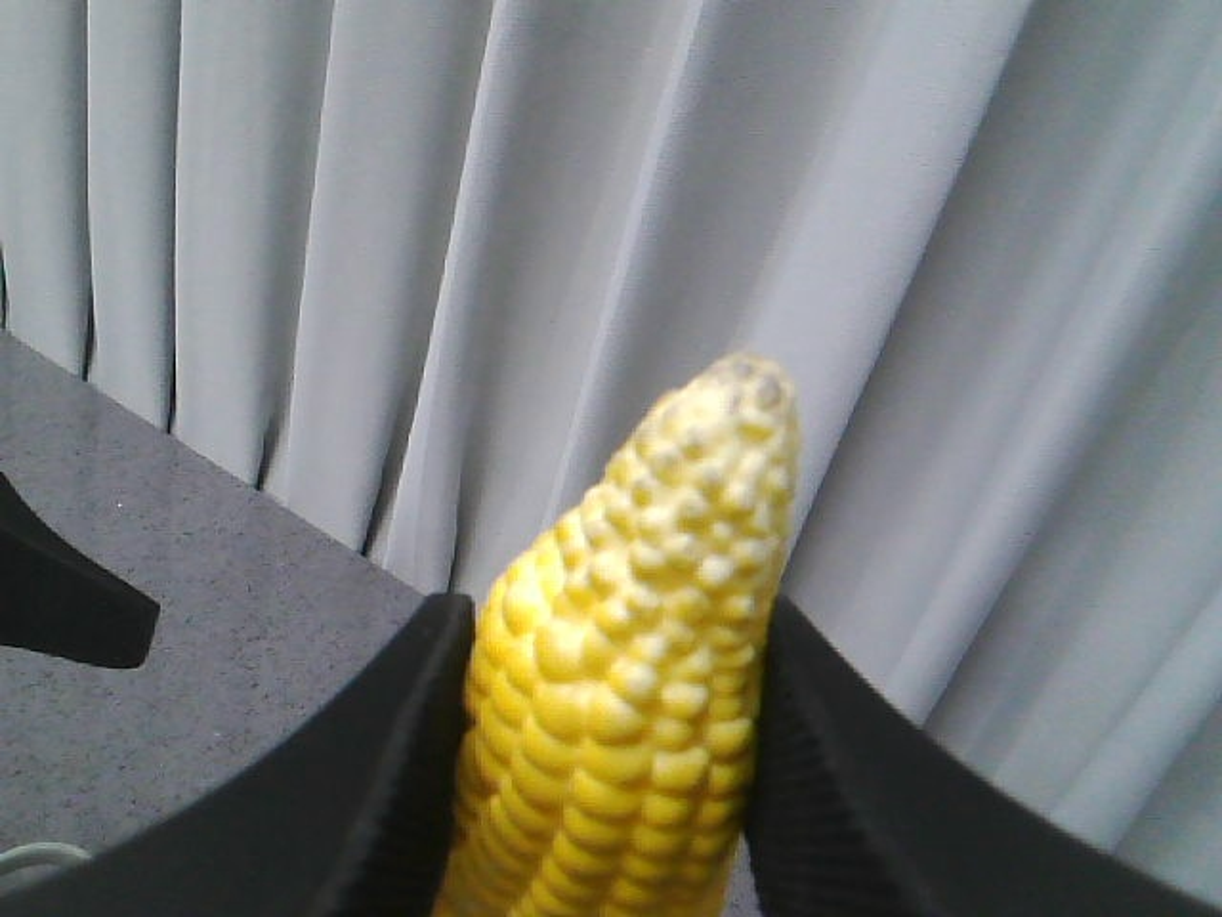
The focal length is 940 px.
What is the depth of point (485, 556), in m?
0.785
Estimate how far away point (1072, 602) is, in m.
0.558
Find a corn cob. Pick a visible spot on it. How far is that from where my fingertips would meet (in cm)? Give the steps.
Where the fingertips would meet: at (611, 663), depth: about 12.0 cm
Corn cob: at (613, 696), depth: about 9.3 cm
Forward = object depth - fingertip depth = 9.3 - 12.0 = -2.7 cm
Right of the fingertips: about 0.0 cm
Down from the fingertips: about -0.4 cm
Straight-line distance = sqrt(forward^2 + right^2 + down^2) = sqrt((-2.7)^2 + 0.0^2 + (-0.4)^2) = 2.7 cm
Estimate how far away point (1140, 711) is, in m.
0.539
